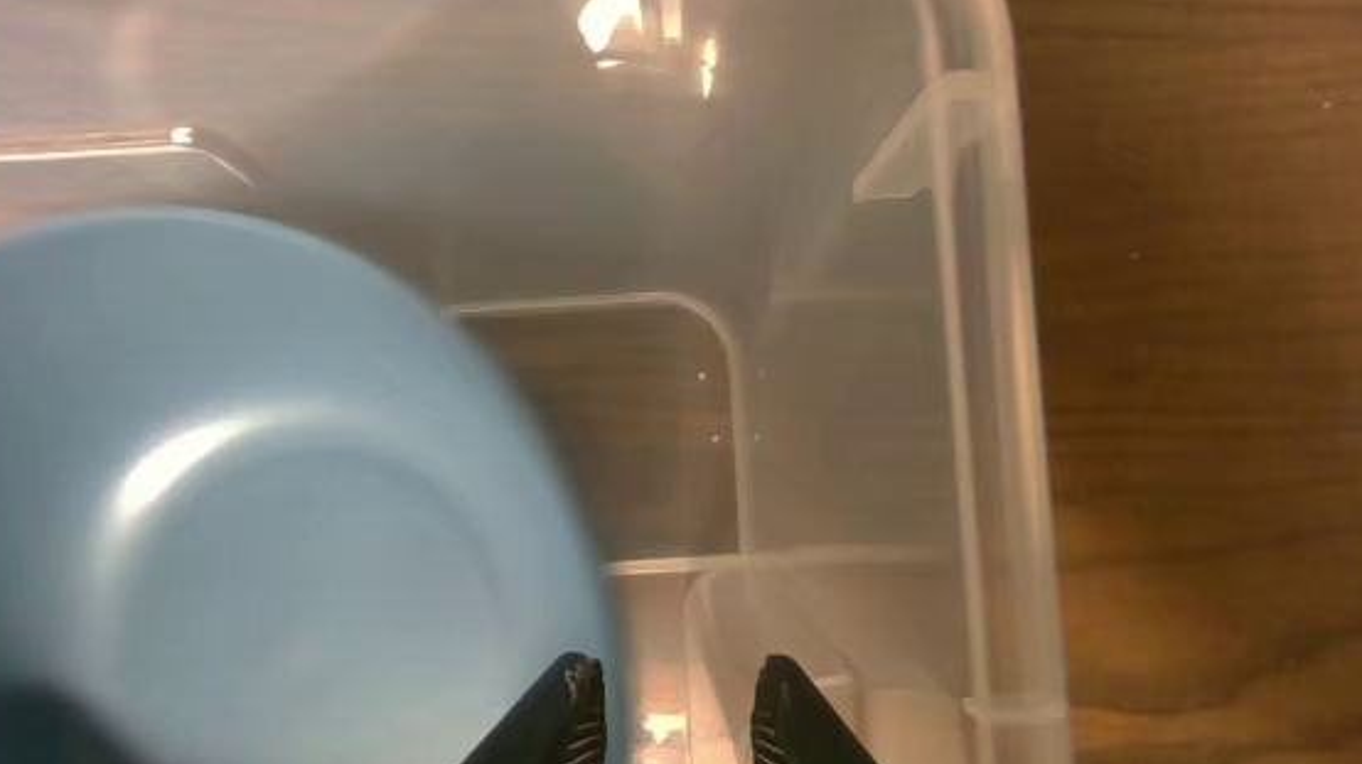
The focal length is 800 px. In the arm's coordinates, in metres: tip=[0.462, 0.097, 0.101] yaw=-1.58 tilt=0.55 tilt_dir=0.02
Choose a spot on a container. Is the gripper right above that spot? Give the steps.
Container: at (721, 158)
Where the gripper would land: (678, 619)
Offset right in the image: about 0.012 m
Offset up in the image: about 0.119 m
Image right, in the arm's axes = (cos(yaw), sin(yaw)) = (cos(-1.58), sin(-1.58)) = (-0.009, -1.000)
Image up, in the arm's axes = (-sin(yaw), cos(yaw)) = (1.000, -0.009)
Move = offset right * image right + offset up * image up = 0.012 * (-0.009, -1.000) + 0.119 * (1.000, -0.009) = (0.119, -0.013) m
Goal = tip + move = (0.462, 0.097) + (0.119, -0.013) = (0.581, 0.084) m
Distance to move = sqrt(0.119^2 + (-0.013)^2) = 0.120 m
Lined up (within 0.02 m)? 0.120 >= 0.02, so no
